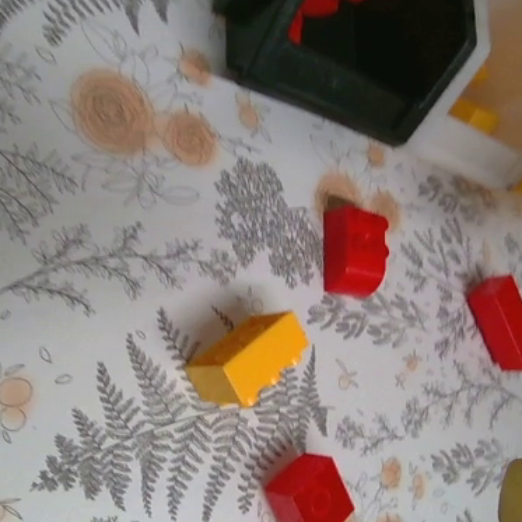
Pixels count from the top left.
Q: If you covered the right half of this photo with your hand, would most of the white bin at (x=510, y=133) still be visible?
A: no
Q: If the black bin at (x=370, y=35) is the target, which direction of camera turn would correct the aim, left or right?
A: right
